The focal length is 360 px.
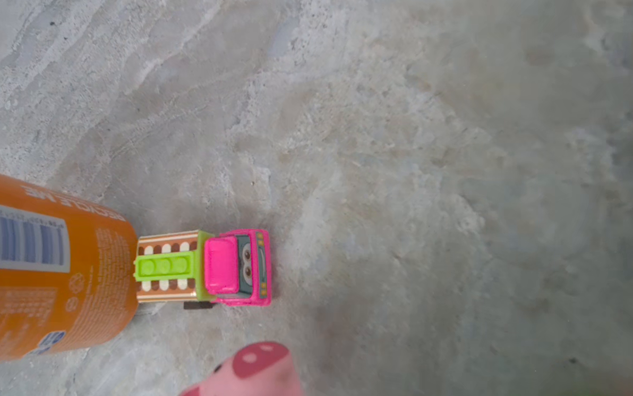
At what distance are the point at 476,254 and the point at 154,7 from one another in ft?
0.657

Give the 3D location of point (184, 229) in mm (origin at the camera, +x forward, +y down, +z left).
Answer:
(164, 14, 65)

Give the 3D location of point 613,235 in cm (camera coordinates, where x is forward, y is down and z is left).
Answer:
(13.7, 1.2, -9.1)

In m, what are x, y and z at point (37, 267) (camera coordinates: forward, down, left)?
(0.101, 0.021, 0.092)

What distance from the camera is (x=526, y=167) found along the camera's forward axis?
146 mm

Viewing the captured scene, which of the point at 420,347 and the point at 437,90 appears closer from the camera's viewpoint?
the point at 420,347

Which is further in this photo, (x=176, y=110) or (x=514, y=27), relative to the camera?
(x=176, y=110)

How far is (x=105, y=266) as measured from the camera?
0.421ft

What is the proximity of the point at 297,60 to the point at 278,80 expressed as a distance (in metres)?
0.012

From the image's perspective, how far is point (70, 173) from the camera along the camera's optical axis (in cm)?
18.6

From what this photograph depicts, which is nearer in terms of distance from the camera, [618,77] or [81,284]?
[81,284]

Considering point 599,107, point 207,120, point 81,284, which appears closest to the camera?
point 81,284

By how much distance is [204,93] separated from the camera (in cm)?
17.9

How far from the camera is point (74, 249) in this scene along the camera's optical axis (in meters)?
0.116

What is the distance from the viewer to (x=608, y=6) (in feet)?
0.506

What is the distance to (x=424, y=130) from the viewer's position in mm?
155

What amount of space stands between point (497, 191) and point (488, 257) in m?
0.023

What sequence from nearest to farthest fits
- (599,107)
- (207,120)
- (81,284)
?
(81,284), (599,107), (207,120)

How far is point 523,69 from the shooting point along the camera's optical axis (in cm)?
15.4

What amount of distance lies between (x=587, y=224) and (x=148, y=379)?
17.9 cm

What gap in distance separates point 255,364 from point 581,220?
117 millimetres

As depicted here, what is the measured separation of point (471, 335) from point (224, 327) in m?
0.094

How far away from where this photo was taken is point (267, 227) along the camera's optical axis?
0.158 metres
